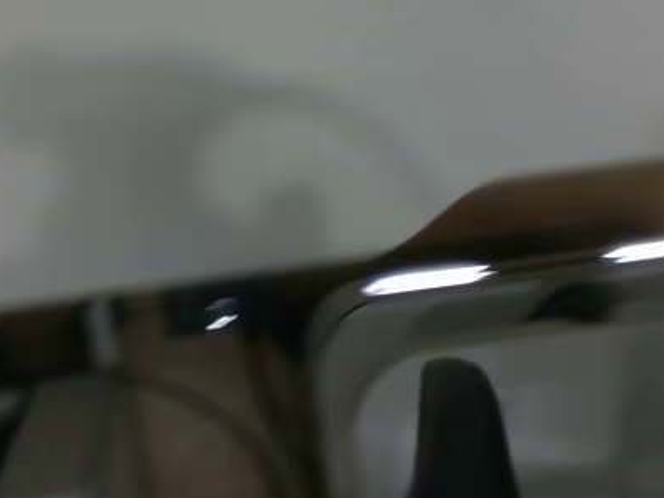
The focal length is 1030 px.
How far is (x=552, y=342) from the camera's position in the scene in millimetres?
423

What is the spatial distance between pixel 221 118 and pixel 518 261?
13.7cm

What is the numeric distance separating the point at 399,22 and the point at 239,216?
0.318ft

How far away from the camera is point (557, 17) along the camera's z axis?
0.404 metres

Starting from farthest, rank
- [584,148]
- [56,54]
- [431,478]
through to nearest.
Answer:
1. [584,148]
2. [56,54]
3. [431,478]

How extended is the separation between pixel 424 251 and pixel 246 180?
0.264 ft

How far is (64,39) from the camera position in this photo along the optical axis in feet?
1.235

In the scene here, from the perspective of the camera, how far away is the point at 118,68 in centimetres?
38.1

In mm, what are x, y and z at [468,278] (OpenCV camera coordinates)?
(56, 12, 427)

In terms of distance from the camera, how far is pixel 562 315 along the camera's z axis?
1.427 ft

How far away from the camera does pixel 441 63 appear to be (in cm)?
40.0

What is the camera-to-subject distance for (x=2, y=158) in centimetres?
38.0

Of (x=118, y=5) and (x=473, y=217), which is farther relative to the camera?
(x=473, y=217)

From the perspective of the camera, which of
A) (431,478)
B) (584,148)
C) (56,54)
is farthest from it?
(584,148)

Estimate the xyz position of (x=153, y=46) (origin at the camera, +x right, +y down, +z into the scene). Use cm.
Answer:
(-6.7, -7.6, 38.2)

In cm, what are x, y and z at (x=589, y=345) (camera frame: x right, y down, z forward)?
(10.4, 3.9, 42.6)

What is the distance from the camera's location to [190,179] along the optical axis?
392 mm

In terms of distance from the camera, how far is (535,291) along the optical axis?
0.431 metres

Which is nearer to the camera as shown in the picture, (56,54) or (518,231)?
(56,54)

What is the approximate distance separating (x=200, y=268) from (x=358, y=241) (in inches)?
2.48

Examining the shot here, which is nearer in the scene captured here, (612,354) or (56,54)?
(56,54)

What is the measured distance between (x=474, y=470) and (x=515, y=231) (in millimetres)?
332

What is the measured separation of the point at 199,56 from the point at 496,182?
12.8 centimetres
